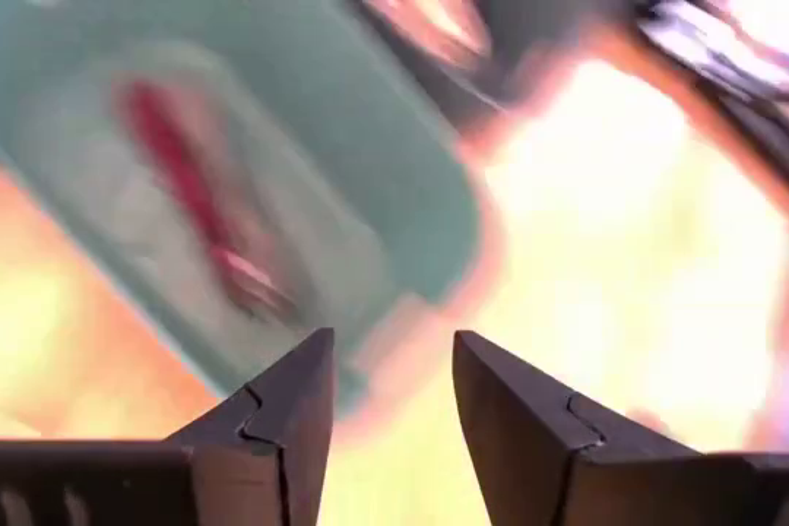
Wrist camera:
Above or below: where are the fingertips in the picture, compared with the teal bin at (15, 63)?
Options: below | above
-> below
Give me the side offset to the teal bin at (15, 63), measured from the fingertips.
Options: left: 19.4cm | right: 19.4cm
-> left: 19.4cm
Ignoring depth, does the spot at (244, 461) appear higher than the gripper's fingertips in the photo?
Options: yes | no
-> no
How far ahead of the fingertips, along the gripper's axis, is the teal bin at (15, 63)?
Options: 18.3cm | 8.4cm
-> 18.3cm
